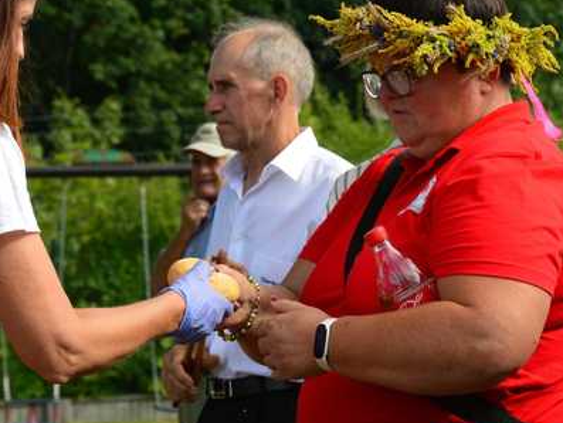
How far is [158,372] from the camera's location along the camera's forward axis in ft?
50.7

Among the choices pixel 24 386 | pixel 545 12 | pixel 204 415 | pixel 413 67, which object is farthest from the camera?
pixel 545 12

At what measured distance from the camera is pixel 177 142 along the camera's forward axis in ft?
88.3

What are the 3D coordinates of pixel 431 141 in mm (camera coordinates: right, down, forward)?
(337, -157, 3445)

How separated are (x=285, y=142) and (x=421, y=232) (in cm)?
259

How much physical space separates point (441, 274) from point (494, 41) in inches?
23.0

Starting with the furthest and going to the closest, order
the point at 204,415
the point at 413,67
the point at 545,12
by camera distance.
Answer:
the point at 545,12 → the point at 204,415 → the point at 413,67

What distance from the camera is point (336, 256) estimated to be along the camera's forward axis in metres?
3.56

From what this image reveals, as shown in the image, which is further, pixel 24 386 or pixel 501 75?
pixel 24 386

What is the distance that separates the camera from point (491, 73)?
3.44 metres

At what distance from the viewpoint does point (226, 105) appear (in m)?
5.85

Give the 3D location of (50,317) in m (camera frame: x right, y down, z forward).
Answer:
(-0.48, 0.22, 3.15)

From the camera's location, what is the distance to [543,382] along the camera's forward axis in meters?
3.25

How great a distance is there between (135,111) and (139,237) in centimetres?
1197

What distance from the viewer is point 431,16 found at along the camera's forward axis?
3.45 meters

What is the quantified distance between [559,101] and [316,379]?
2133cm

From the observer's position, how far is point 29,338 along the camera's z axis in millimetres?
3163

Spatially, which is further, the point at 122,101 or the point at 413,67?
the point at 122,101

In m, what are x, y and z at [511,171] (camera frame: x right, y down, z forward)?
(0.48, -0.08, 3.20)

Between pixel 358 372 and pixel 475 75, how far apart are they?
728mm

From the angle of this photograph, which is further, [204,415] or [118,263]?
[118,263]

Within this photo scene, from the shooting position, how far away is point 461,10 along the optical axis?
3.41m

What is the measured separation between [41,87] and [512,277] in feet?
85.8
